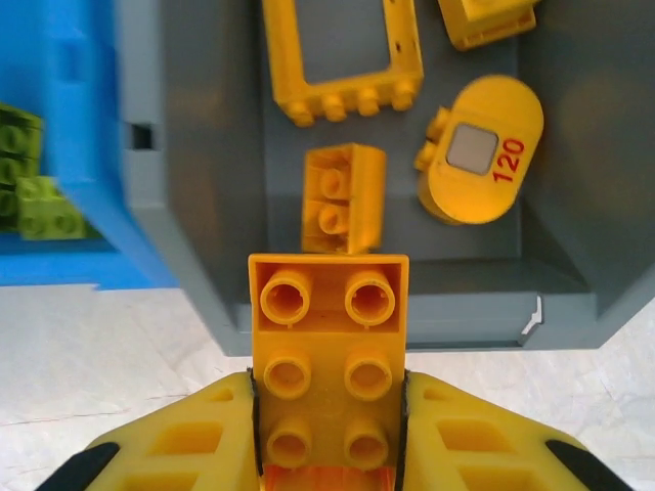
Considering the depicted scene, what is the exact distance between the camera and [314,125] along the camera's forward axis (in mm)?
204

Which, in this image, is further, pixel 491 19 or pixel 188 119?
pixel 491 19

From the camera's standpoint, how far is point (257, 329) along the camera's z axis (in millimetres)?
81

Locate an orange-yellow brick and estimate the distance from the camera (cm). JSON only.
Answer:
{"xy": [328, 338], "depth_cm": 8.0}

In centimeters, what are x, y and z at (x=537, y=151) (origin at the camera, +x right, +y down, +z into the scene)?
(9.6, -4.2, 17.8)

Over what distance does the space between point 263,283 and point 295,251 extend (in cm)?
12.6

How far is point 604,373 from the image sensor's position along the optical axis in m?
0.204

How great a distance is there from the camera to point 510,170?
0.551 ft

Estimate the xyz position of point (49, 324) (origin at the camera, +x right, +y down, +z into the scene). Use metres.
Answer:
(-0.153, 0.044, 0.223)

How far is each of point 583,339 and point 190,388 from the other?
7.46 inches

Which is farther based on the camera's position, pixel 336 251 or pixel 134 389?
pixel 134 389

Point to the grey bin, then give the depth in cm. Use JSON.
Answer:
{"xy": [205, 153], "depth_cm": 12.3}

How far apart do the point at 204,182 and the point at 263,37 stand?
120 mm

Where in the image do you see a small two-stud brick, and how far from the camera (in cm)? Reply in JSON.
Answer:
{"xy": [343, 194], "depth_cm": 17.9}

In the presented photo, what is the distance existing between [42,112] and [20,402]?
0.163 metres

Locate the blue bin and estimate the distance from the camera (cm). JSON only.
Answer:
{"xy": [72, 123], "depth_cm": 10.1}

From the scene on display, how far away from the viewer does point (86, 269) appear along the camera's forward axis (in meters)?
0.161

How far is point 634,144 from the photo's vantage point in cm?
11.8

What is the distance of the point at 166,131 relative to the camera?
98 mm

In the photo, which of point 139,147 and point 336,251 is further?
point 336,251

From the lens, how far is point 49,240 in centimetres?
19.4
